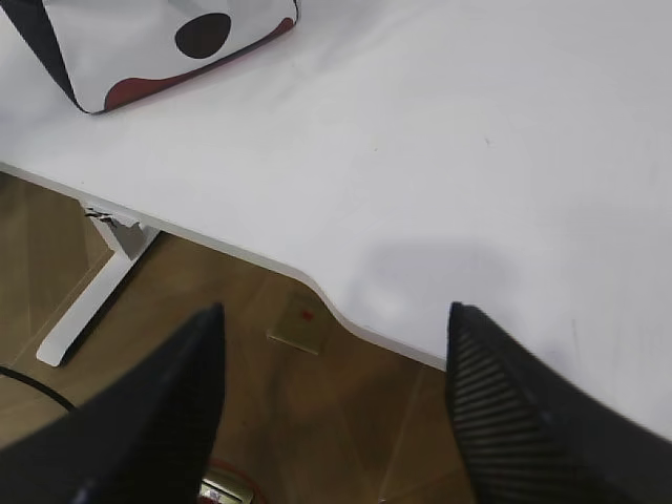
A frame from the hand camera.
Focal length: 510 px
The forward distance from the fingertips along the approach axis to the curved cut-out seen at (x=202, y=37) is 0.400 metres.
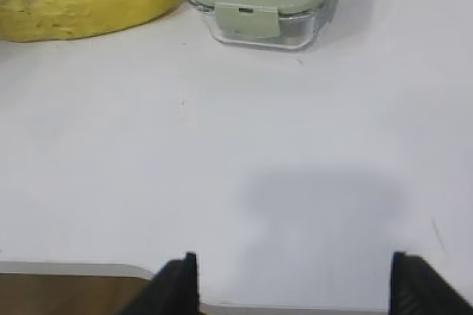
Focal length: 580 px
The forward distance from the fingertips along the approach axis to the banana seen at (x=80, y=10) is 0.368 metres.
